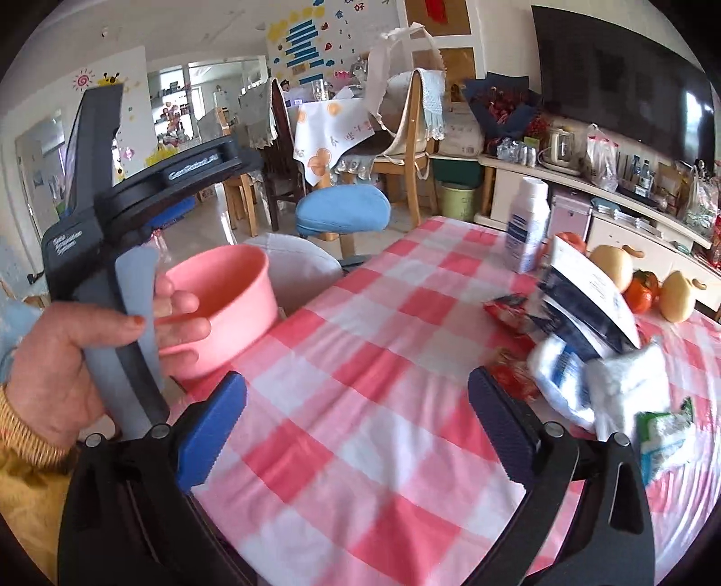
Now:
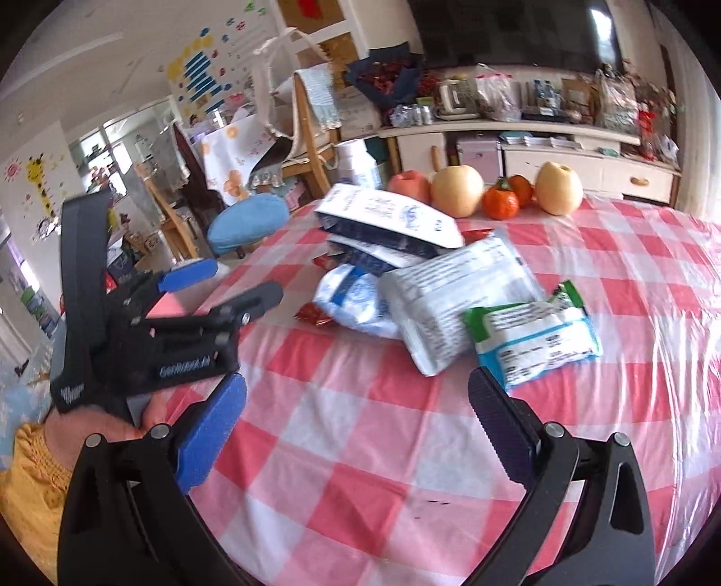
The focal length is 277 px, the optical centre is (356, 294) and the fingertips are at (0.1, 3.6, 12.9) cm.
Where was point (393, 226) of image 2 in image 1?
[607, 311]
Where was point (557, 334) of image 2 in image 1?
[683, 444]
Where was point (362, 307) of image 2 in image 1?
[571, 390]
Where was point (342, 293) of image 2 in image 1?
[560, 373]
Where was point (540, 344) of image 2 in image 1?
[675, 451]
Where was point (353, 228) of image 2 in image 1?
[571, 298]
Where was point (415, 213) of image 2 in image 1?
[617, 301]
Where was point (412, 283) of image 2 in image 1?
[616, 378]
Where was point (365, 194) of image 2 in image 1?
[585, 264]
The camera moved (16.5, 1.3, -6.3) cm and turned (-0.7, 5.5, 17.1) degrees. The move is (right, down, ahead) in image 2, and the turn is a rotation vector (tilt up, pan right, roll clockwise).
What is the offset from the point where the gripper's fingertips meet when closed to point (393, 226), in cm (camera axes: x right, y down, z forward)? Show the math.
Same point in image 1: (607, 311)
Lens distortion: too large to triangulate
Depth by eye ≈ 24.7 cm
Right of the camera ≈ 3.4 cm
Down from the camera ≈ -6.2 cm
Offset = (right, down, depth) − fingertips = (3.4, -6.2, 24.7) − (0.1, 3.6, 12.9) = (3.3, -9.8, 11.8) cm
Between the fingers? no
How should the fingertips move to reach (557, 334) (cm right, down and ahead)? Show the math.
Same point in image 1: (683, 444)
Lens distortion: too large to triangulate
Depth by eye ≈ 16.3 cm
Right of the camera ≈ 14.8 cm
Down from the camera ≈ 3.0 cm
Offset = (right, down, depth) − fingertips = (14.8, 3.0, 16.3) − (0.1, 3.6, 12.9) = (14.7, -0.6, 3.4) cm
Between the fingers? no
